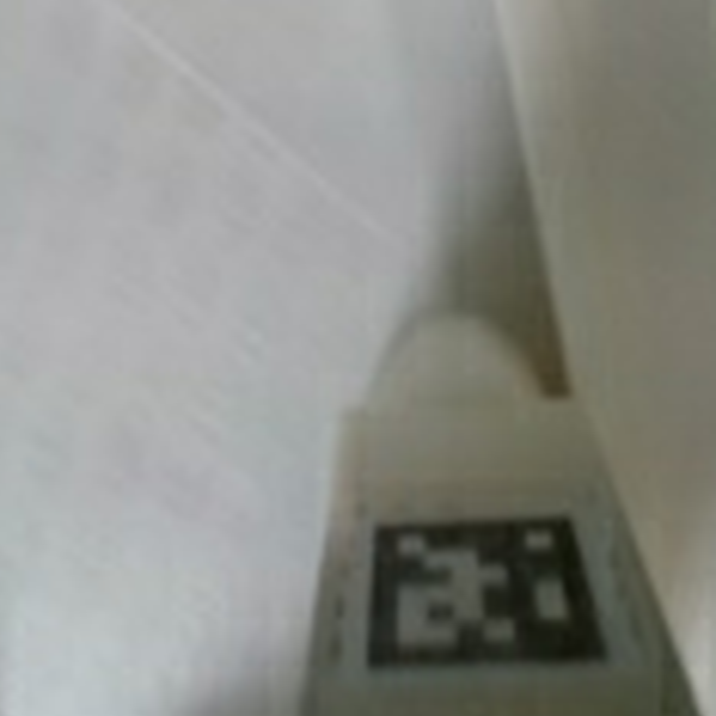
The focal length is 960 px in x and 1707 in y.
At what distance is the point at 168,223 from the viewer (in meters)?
0.14

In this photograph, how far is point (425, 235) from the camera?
0.14m

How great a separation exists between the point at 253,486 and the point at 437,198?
37 mm

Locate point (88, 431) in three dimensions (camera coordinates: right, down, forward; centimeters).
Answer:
(-4.0, 0.6, 14.7)

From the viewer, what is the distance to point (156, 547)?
14.8cm

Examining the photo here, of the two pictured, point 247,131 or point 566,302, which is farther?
point 247,131

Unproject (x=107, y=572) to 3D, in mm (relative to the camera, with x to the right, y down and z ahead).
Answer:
(-38, 18, 149)

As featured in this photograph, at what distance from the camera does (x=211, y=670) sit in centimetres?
15.0

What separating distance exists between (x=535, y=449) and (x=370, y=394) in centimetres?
4.9

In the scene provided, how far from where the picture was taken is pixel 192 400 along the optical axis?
145 mm

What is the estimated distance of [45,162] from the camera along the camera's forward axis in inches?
5.62

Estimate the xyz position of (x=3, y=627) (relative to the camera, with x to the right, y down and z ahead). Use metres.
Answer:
(-0.054, 0.023, 0.152)

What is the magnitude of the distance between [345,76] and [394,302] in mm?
20

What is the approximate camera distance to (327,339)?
14.2 cm

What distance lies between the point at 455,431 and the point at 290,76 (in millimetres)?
50

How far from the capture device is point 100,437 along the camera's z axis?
14.7 centimetres

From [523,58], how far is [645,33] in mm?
14

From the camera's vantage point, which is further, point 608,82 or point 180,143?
point 180,143

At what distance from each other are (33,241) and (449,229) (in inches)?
2.37

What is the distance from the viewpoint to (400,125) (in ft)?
0.45

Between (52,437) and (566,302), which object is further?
(52,437)
